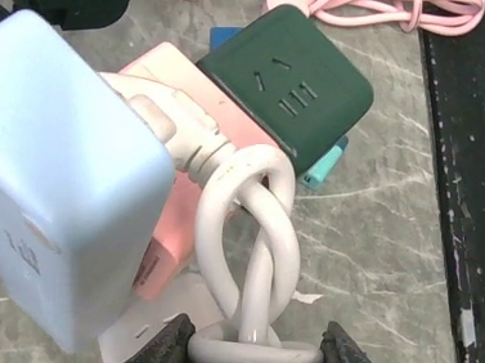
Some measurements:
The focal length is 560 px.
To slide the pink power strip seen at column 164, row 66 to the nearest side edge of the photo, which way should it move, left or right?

Left

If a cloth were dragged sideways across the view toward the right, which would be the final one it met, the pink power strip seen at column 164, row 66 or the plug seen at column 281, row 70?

The plug

